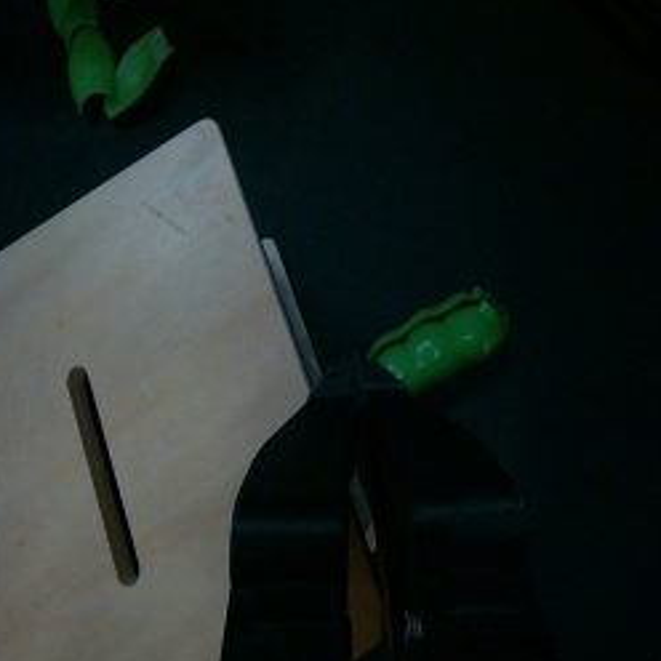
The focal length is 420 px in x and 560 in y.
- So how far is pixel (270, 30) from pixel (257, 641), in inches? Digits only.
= 10.0
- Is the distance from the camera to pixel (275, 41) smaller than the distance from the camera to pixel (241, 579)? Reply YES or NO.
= NO
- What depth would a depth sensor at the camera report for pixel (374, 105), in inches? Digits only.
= 9.4
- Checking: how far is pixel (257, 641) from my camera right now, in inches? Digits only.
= 2.6
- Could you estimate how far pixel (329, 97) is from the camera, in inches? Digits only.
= 9.5
